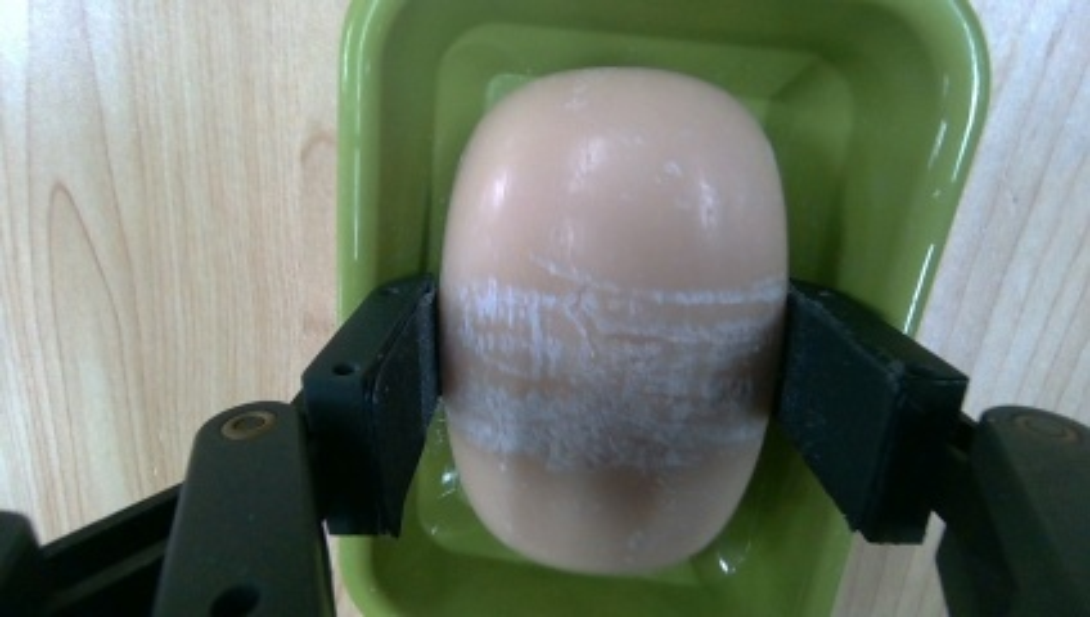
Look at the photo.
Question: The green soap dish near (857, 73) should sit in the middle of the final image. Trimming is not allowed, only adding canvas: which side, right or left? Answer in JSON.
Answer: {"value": "right"}

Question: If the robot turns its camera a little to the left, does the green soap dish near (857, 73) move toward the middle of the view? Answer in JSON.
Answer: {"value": "no"}

